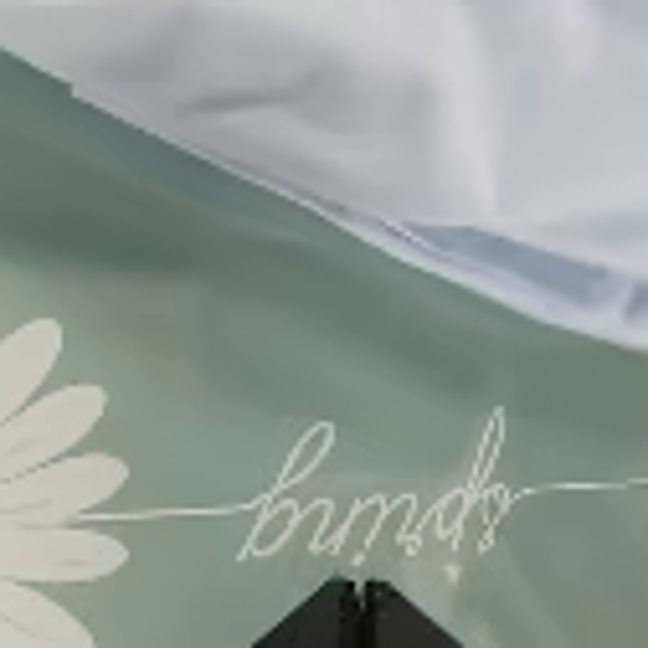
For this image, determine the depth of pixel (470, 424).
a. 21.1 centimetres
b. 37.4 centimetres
b
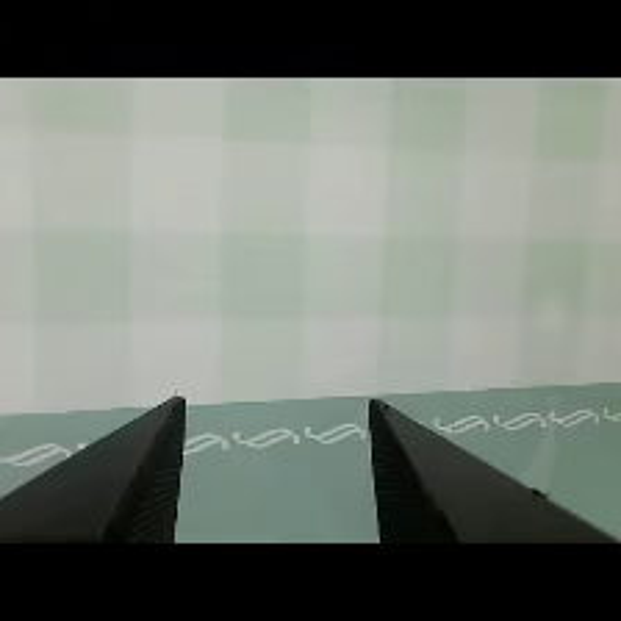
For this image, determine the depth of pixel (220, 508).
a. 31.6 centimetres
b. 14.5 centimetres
a
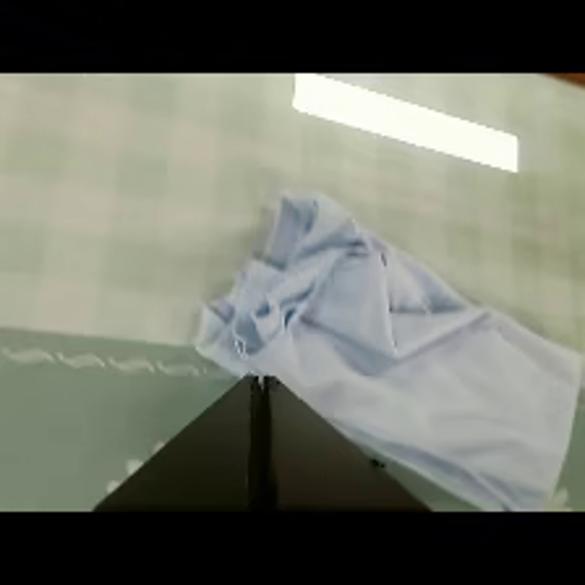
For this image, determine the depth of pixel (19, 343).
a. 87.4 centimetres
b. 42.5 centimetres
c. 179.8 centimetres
b
